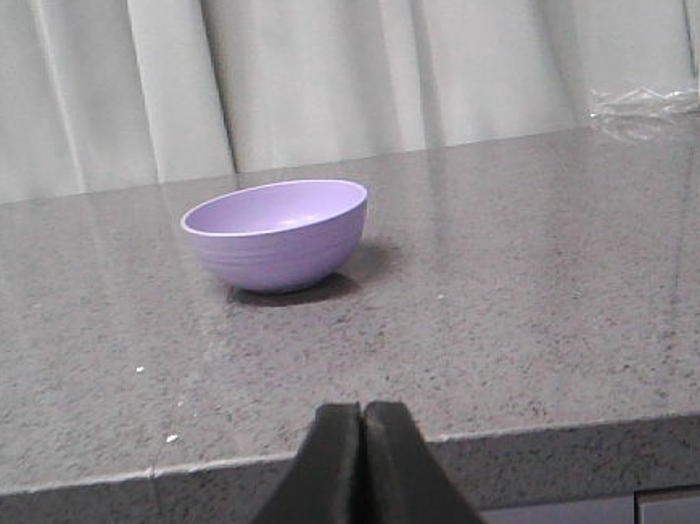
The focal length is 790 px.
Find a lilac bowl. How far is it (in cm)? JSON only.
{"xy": [275, 238], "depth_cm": 50.9}
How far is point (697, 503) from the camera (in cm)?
38.6
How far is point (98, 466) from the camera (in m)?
0.381
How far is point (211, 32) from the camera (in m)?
0.939
